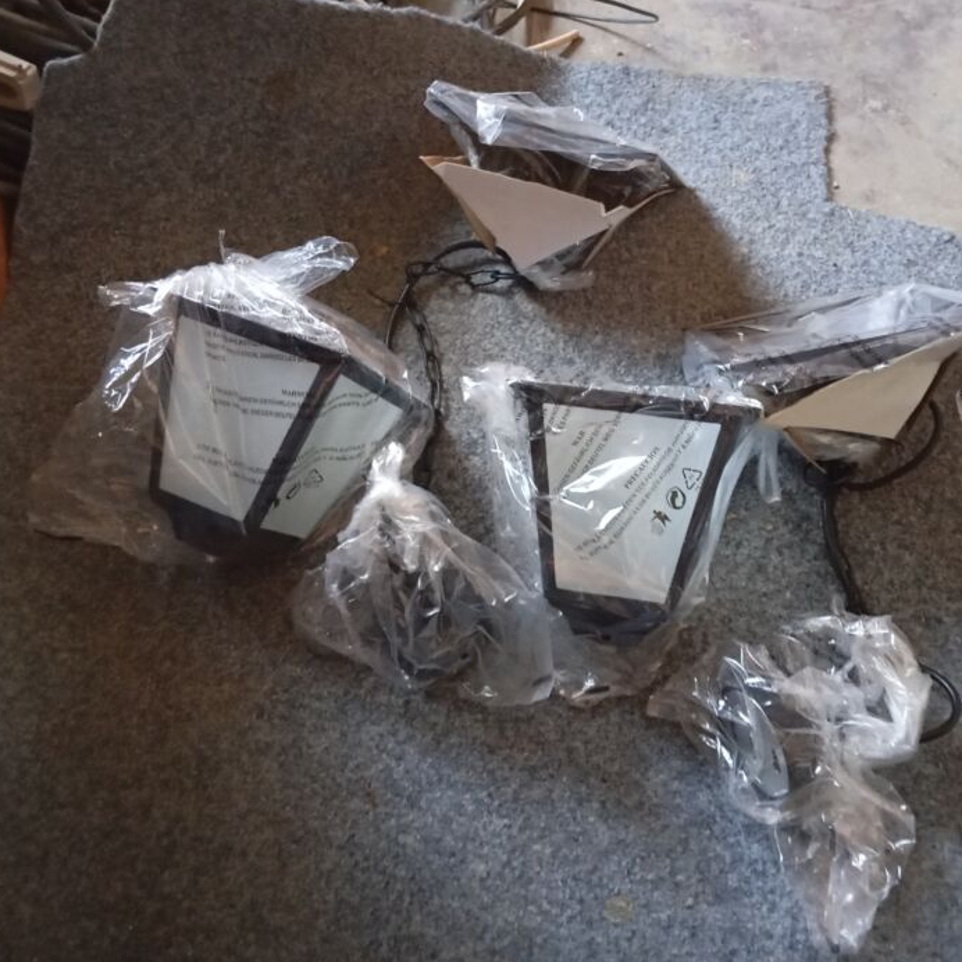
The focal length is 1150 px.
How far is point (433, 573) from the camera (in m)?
1.055
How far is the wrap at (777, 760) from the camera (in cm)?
106.5
